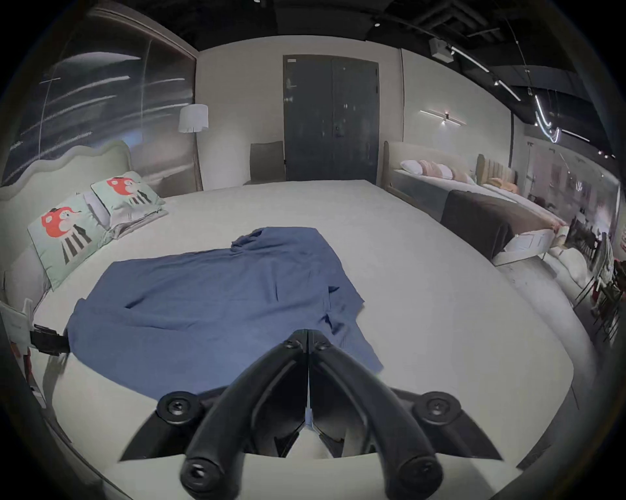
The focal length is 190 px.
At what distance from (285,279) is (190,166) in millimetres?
2758

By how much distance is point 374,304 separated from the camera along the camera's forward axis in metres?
0.270

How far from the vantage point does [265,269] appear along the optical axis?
0.339 meters

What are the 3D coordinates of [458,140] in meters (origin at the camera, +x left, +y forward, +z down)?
(-2.729, 2.357, -2.090)

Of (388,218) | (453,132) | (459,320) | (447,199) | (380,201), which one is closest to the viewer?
(459,320)

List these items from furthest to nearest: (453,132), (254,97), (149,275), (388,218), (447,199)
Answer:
(453,132) → (254,97) → (447,199) → (388,218) → (149,275)

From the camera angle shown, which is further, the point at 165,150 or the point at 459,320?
the point at 165,150

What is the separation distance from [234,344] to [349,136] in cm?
294.6

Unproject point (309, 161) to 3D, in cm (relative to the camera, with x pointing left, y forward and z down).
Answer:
(4.8, 257.2, -134.0)

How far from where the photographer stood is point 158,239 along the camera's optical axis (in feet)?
1.600

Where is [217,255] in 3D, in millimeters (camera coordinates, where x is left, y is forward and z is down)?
(218, 386, 11)

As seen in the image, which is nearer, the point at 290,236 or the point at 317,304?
the point at 317,304

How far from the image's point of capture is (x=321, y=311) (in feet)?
0.827

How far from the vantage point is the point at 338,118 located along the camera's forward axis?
7.403ft

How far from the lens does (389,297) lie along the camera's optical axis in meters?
0.283

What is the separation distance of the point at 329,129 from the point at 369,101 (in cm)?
80.0

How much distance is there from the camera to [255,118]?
6.962 feet

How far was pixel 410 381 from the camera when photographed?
159mm

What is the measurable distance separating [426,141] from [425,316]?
3418mm

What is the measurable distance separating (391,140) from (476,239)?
7.103ft

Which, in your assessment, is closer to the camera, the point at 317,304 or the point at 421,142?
the point at 317,304

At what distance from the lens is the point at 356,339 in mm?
212

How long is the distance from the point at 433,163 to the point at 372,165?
97.7cm
